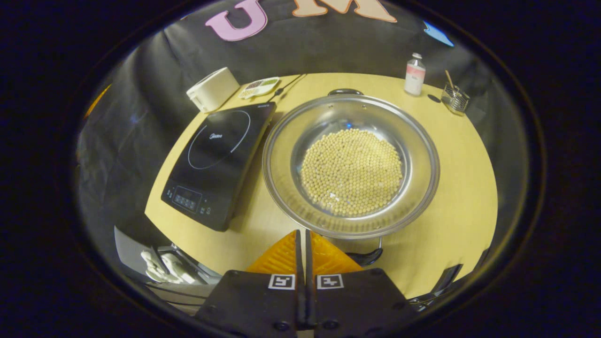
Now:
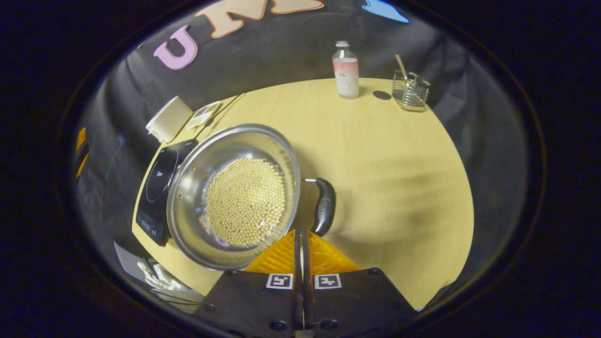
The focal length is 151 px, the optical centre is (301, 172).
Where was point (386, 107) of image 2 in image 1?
[438, 108]
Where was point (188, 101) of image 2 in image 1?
[236, 74]
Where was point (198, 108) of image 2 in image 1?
[249, 82]
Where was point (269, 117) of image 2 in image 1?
hidden
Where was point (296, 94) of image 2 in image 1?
[367, 84]
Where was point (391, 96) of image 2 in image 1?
[440, 100]
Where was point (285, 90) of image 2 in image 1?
[353, 79]
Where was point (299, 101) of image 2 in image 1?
[374, 90]
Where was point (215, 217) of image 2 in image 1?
[326, 183]
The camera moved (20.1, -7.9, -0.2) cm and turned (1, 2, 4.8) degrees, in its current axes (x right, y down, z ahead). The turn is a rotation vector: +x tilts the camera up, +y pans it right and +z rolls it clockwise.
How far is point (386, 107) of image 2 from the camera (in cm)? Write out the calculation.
In image 1: (438, 108)
Lens distortion: too large to triangulate
Estimated depth ≈ 30.7 cm
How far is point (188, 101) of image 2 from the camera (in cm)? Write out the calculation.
In image 1: (236, 74)
Lens distortion: too large to triangulate
Estimated depth ≈ 49.7 cm
